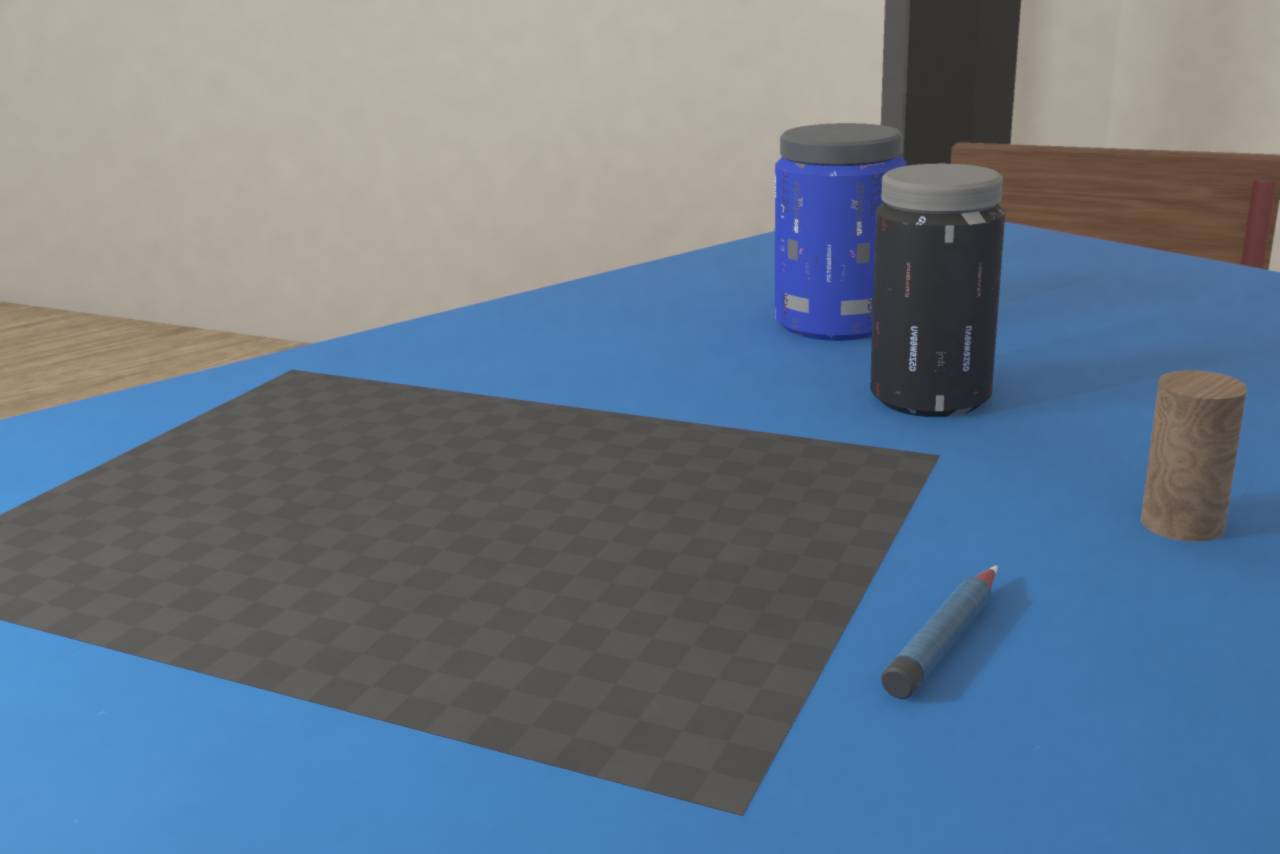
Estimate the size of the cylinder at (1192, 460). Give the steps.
Actual span ≈ 7.5 cm
Opposite edges: (1182, 540), (1204, 371)
Span in pixels = √((1204 − 1182)² + (540 − 371)²) = 170 px
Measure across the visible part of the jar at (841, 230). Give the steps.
Actual span ≈ 14.0 cm
Opposite edges: (841, 123), (841, 340)
Span in pixels = 340 − 123 = 217 px
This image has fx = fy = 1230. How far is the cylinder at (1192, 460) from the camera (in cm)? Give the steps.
Depth = focal length × actual span / span in pixels = 1230 × 7.5 / 170 = 54.3 cm
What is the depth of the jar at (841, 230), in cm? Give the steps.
Depth = focal length × actual span / span in pixels = 1230 × 14.0 / 217 = 79.4 cm
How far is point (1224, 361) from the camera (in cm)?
74.7
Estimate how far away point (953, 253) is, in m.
0.641
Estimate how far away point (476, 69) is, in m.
3.173
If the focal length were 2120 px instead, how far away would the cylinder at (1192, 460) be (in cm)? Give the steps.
Depth = focal length × actual span / span in pixels = 2120 × 7.5 / 170 = 93.5 cm
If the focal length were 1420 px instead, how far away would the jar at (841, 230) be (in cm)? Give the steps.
Depth = focal length × actual span / span in pixels = 1420 × 14.0 / 217 = 91.6 cm
